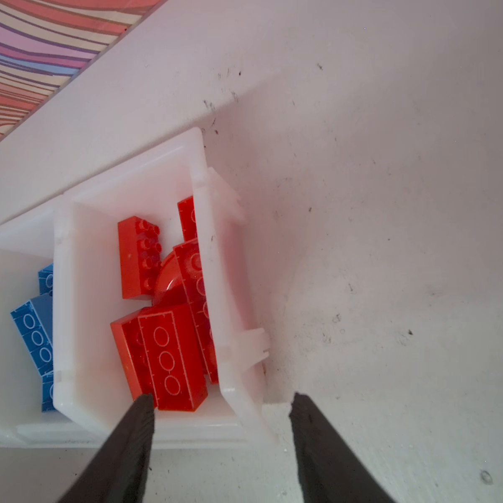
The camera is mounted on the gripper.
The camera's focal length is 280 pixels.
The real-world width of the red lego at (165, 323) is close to 0.04 metres.
